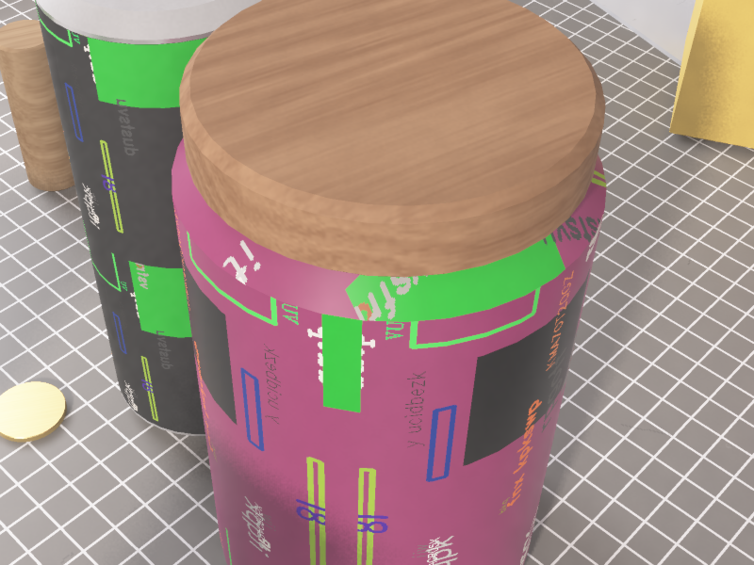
The distance between the lens and the coin near [31, 411] is 30.7 cm.
The spot at pixel [135, 56] sits deeper in the scene than the jar near [385, 272], by 4.4 cm.
Of the spot at pixel [544, 460] and the spot at pixel [700, 312], the one in front from the camera's view is the spot at pixel [544, 460].
